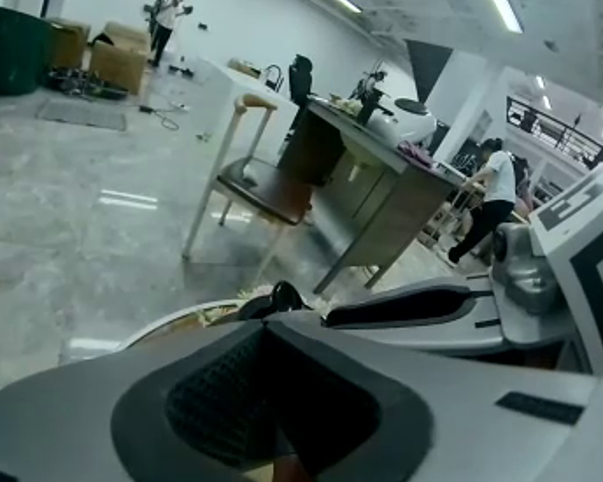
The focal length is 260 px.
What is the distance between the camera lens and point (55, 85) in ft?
4.53

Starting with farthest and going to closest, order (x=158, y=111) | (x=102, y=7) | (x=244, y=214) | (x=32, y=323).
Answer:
(x=102, y=7) > (x=158, y=111) > (x=244, y=214) > (x=32, y=323)

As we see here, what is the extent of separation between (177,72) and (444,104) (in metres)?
4.73

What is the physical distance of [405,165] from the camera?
36.91 inches

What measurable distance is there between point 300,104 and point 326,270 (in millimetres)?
2027

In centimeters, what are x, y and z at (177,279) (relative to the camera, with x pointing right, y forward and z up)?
(-46.4, 95.0, -15.9)

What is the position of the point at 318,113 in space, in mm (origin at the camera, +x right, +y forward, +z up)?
(102, 1295, 671)

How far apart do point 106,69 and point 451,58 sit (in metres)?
5.18

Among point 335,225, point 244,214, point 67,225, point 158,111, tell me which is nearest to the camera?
point 67,225

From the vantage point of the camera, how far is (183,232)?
1.14 metres

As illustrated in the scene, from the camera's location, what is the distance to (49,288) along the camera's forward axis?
0.62 meters

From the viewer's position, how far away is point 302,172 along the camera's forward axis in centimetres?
167.2

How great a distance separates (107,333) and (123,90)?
92.29 inches

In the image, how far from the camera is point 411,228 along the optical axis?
4.214 feet

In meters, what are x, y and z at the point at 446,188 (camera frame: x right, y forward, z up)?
(0.685, 1.176, 0.226)

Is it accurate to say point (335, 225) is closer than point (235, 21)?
Yes

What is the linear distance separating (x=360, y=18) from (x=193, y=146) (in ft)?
15.79

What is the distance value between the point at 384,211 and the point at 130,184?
1229 mm

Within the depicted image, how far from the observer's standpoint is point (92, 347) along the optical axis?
1.987 ft

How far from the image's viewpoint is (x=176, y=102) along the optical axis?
2497 millimetres

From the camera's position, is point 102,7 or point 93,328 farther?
point 102,7

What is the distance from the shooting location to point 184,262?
102.8cm
